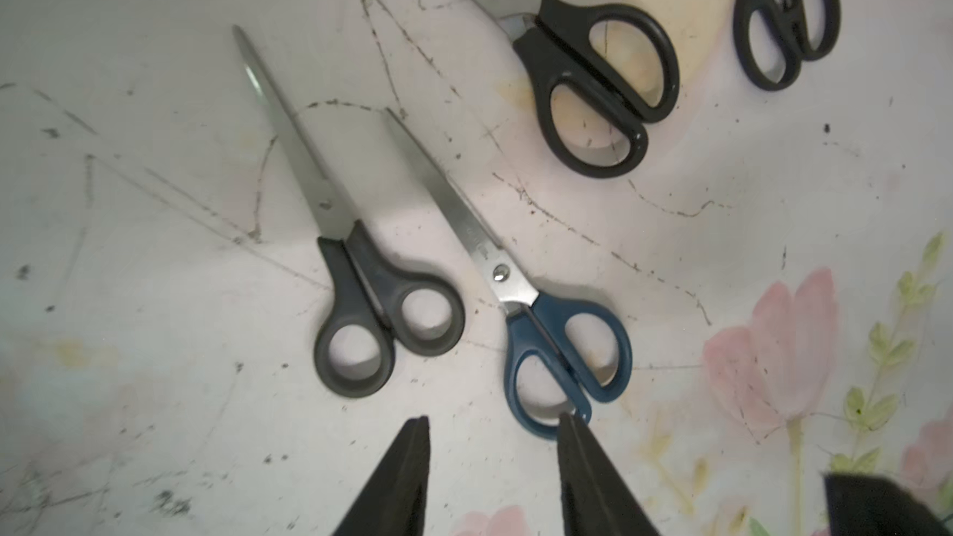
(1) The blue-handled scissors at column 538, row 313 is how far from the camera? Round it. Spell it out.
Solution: seven inches
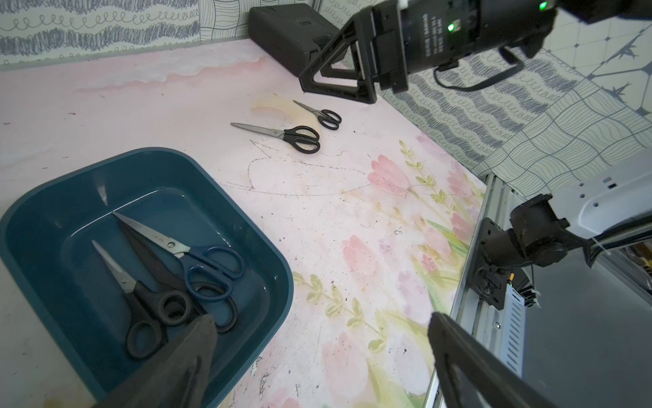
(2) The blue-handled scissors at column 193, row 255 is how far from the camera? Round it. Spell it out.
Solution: eleven inches
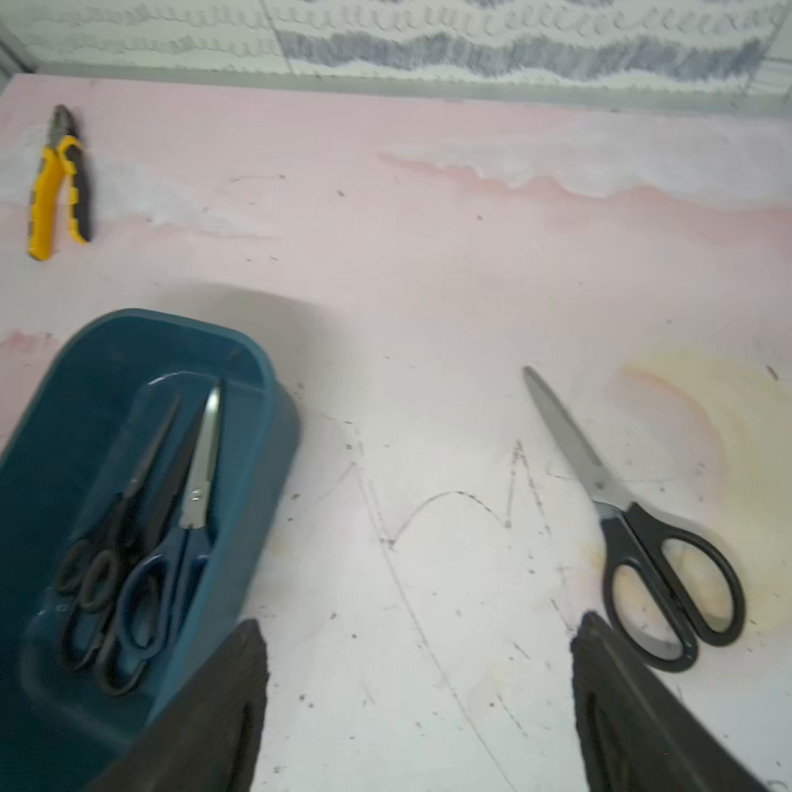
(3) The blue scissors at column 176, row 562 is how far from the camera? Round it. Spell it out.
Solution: eleven inches
